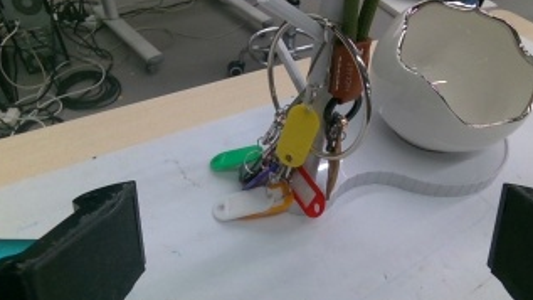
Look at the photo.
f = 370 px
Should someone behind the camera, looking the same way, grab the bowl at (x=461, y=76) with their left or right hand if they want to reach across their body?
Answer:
Left.
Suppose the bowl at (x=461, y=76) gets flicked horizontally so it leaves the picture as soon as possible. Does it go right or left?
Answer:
Right.
